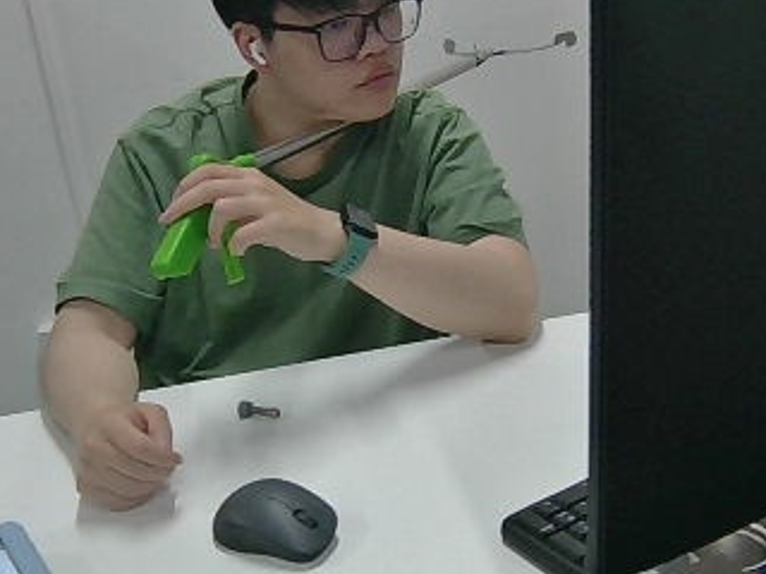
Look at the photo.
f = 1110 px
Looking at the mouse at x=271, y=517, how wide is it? 6.2 cm
